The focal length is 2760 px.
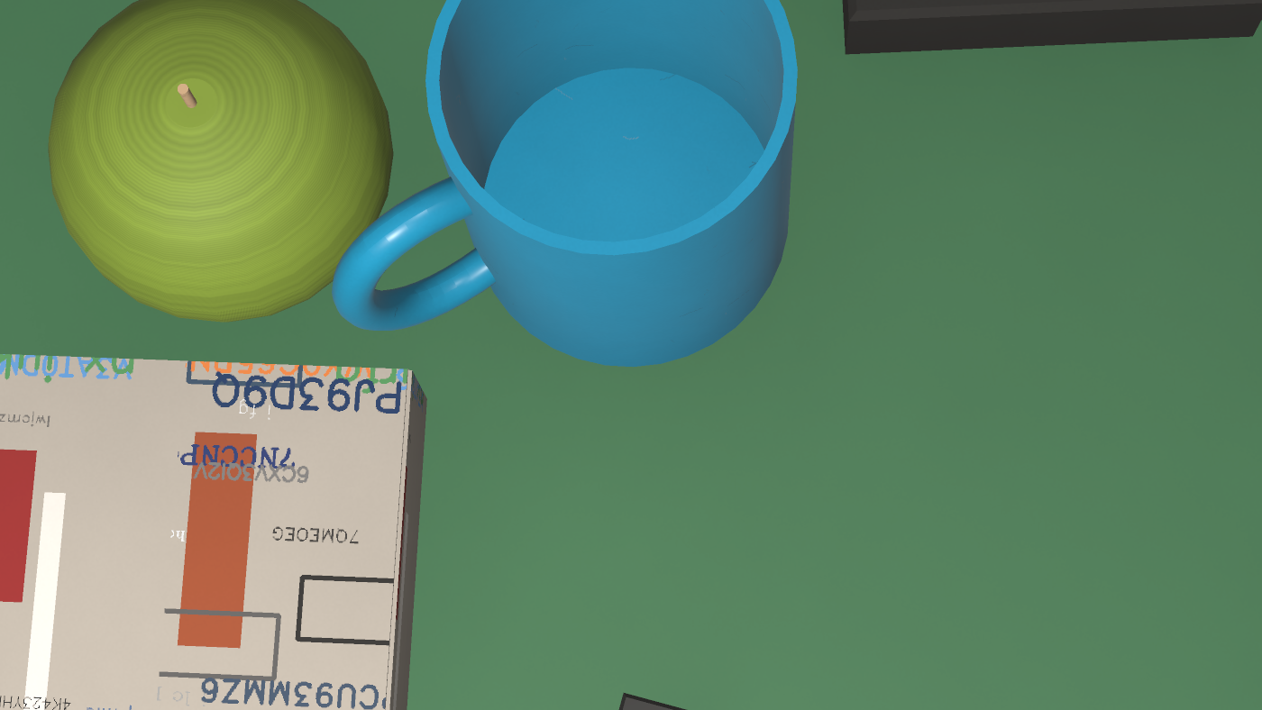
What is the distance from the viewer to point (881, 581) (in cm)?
68.6

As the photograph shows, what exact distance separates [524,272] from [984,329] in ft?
0.43

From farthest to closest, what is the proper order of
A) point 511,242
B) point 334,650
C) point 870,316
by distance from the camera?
point 870,316 > point 334,650 > point 511,242

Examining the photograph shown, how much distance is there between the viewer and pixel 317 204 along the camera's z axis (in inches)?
25.57

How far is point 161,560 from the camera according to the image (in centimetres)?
66.0

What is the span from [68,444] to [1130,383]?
26.4 centimetres

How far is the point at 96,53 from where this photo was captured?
65.5 centimetres

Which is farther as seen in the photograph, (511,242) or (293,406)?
(293,406)

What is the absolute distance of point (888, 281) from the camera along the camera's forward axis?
27.70 inches

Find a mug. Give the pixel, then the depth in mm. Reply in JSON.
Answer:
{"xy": [600, 168], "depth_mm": 709}

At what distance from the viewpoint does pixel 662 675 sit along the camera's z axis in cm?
68.3

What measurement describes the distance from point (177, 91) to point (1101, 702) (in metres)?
0.27

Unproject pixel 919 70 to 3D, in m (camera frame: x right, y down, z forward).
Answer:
(0.075, -0.074, 0.716)

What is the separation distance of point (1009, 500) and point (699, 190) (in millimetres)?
111

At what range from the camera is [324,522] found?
661 millimetres

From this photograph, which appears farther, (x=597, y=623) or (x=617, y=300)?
(x=597, y=623)

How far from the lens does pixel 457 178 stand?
60.2 cm

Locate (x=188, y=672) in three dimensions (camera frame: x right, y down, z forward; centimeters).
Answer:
(-10.5, 7.5, 65.4)
